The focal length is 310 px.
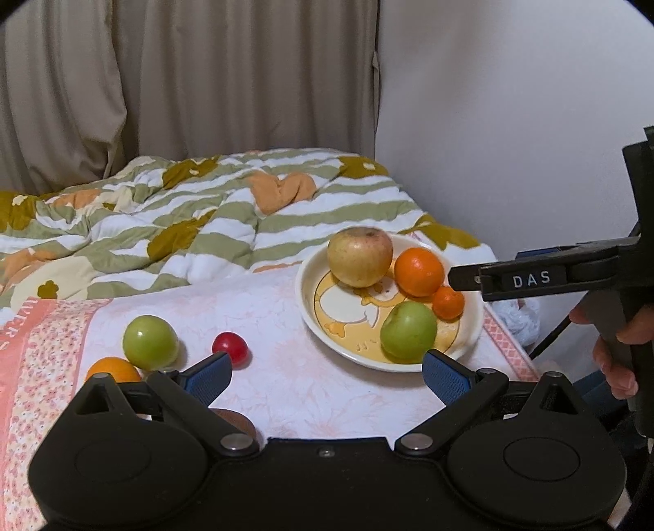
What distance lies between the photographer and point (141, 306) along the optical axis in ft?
1.044

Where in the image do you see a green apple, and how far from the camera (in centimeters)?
[407, 332], 25.4 centimeters

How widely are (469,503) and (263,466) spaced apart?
4.2cm

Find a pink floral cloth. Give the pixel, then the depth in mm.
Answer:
(285, 380), 266 mm

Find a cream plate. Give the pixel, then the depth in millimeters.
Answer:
[307,282], 325 millimeters

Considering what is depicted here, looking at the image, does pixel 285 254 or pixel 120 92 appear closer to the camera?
pixel 285 254

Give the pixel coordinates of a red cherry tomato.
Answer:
(229, 347)

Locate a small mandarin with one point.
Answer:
[448, 302]

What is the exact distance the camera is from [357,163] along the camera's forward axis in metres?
1.088

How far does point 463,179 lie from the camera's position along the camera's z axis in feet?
2.848

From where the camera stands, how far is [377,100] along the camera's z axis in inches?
45.97

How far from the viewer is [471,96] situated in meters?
0.710

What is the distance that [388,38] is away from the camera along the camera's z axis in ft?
3.090

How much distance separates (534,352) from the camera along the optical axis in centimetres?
54.4

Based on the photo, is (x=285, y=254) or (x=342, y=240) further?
(x=285, y=254)

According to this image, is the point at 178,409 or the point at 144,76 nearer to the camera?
the point at 178,409

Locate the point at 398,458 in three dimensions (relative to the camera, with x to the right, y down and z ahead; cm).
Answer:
(1.5, 3.7, 5.7)

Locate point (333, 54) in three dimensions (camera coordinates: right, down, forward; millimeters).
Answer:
(22, -1020, 1074)

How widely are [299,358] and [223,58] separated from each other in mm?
1280

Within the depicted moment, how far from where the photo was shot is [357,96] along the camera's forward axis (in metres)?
1.211

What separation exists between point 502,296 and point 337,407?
0.161m

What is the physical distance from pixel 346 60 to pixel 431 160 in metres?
0.637

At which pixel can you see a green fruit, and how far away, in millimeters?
(151, 342), 235 millimeters
